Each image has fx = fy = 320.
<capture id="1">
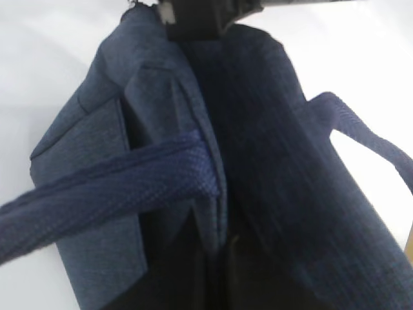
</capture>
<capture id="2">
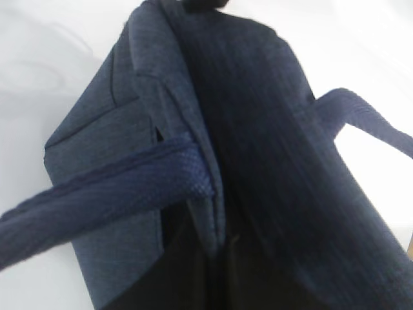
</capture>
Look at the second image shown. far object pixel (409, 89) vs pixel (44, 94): pixel (409, 89)
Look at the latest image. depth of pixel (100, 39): 26.7 cm
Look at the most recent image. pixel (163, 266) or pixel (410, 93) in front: pixel (163, 266)
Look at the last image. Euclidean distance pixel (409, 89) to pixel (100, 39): 39.3 cm
